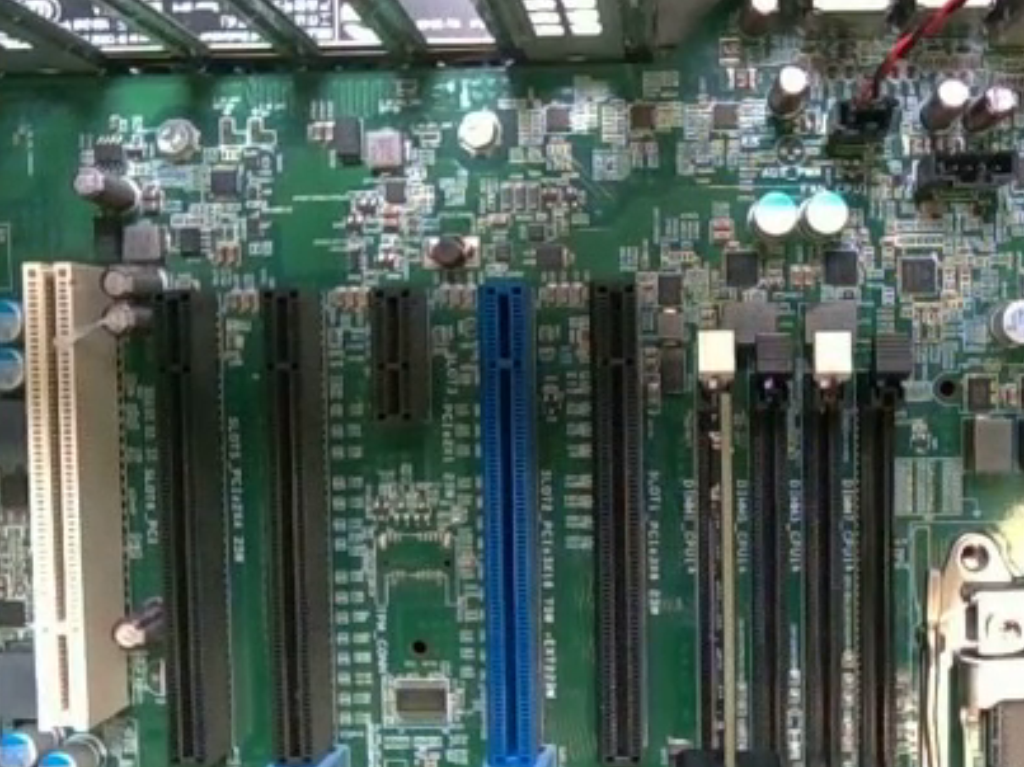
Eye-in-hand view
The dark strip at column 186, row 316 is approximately 1.2 cm in width.
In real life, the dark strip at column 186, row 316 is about 9.0 cm long.
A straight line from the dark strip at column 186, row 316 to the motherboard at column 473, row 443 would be 5.9 cm long.
